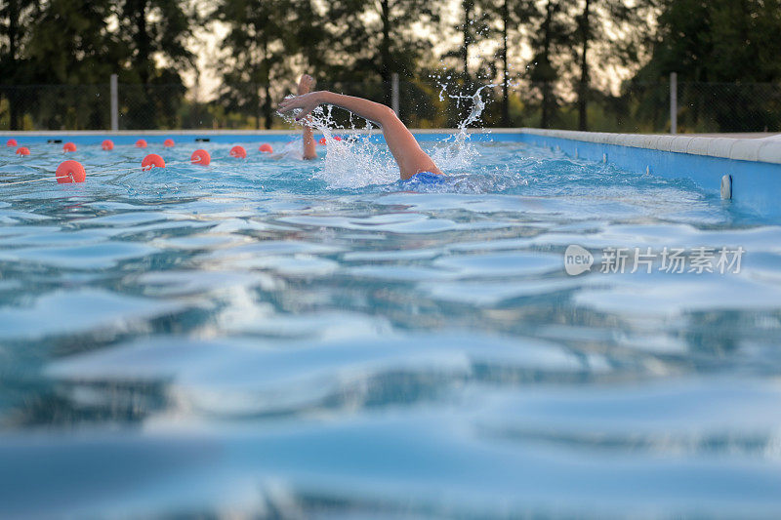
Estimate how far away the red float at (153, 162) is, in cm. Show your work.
Endpoints: (141, 164), (164, 161)
Real span: about 23.3 cm
Apparent span = sqrt((164 - 141)^2 + (164 - 161)^2) = 23 px
Focal length: about 800 px
Depth = focal length * real span / apparent span = 800 * 23.3 / 23 = 810.4 cm
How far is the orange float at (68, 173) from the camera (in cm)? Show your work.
Endpoints: (55, 171), (85, 171)
Real span: about 23.9 cm
Apparent span = 85 - 55 = 30 px
Depth = focal length * real span / apparent span = 800 * 23.9 / 30 = 637.3 cm
